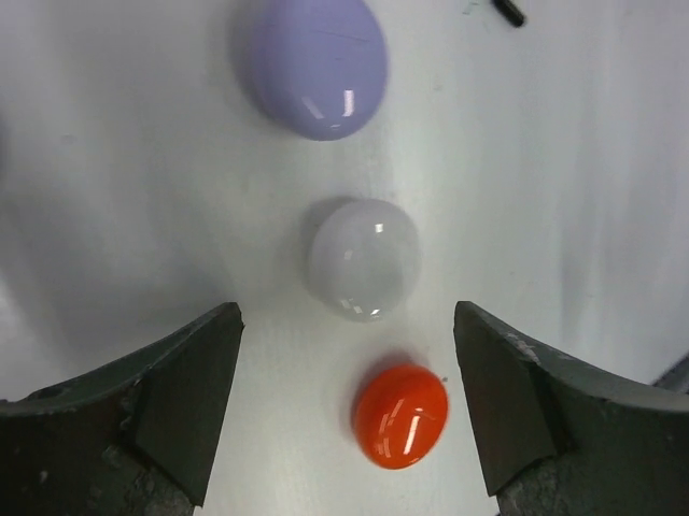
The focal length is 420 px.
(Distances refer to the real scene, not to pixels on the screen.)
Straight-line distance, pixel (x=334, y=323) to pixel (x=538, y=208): 142 mm.
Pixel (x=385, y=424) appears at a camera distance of 179 mm.
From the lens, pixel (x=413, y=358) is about 207 mm away.
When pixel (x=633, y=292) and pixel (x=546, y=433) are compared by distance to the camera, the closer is pixel (x=546, y=433).
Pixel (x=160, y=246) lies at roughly 133 mm from the camera.
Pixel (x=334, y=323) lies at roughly 176 mm from the camera.
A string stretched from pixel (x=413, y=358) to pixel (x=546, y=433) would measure 128 mm.
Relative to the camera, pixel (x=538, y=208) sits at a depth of 239 mm.
